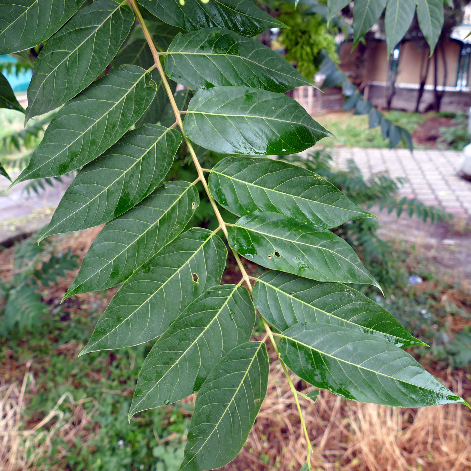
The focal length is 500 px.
Give the depth of the green leaflet seen at [324, 307] relative to the camera. Use a full sentence. -> The distance between the lens and the green leaflet seen at [324, 307] is 0.287 metres.
Compute the depth of the spot at [184, 379] in camera coordinates. Tell me briefly. -> The spot at [184, 379] is at a depth of 0.284 metres.
Distance of the spot at [175, 56] from the lens? Use a full sentence. -> In this image, the depth of the spot at [175, 56] is roughly 0.298 metres.
Depth of the spot at [102, 57] from the viewer? Use a full sentence. -> The distance between the lens and the spot at [102, 57] is 0.296 metres.
From the green leaflet seen at [324, 307], how far is the spot at [175, 56]? Use a full sentence. -> The vector from the green leaflet seen at [324, 307] to the spot at [175, 56] has a length of 0.171 metres.
What's the depth to the spot at [78, 161]? Tell me briefly. -> The spot at [78, 161] sits 0.291 metres from the camera.
